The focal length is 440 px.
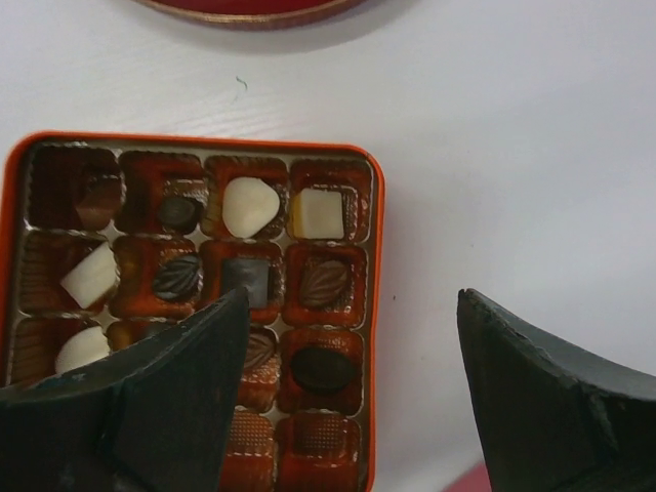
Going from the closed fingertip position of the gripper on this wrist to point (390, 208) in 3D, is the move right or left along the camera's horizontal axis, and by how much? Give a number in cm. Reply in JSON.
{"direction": "right", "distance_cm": 3.1}

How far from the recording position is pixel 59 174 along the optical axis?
23.4 cm

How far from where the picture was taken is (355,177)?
24.1 cm

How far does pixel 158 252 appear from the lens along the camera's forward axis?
0.256 meters

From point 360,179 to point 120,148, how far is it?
4.82 inches

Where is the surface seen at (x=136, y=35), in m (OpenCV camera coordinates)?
(-0.119, -0.132, 0.284)

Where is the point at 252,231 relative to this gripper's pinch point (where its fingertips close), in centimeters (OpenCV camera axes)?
(-5.0, -2.6, 10.2)

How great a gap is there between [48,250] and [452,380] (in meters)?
0.236

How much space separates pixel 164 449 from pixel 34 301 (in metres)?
0.187

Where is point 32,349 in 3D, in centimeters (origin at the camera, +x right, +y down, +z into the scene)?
(-14.9, 5.2, 23.2)

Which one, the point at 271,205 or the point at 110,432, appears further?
the point at 271,205

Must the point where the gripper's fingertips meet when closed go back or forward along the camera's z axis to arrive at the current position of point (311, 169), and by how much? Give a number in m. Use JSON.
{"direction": "forward", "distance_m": 0.086}

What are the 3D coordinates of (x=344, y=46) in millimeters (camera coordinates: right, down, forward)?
(11, -127, 281)

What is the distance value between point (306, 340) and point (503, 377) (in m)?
0.159

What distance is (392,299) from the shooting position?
27.0cm

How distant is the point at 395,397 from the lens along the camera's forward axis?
26.6 cm

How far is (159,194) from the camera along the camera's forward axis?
258mm

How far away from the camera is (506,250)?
271mm

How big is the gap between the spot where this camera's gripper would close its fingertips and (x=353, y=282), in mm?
103

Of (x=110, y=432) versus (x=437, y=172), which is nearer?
(x=110, y=432)

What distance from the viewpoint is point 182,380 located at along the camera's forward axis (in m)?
0.093

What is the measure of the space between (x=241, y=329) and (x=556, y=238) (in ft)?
0.716

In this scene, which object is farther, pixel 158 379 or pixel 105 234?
pixel 105 234

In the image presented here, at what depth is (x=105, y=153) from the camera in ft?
0.750

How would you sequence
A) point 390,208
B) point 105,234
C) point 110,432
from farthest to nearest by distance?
point 390,208, point 105,234, point 110,432

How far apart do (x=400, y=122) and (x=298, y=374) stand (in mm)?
164

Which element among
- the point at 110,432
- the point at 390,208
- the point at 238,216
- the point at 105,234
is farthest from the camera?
the point at 390,208
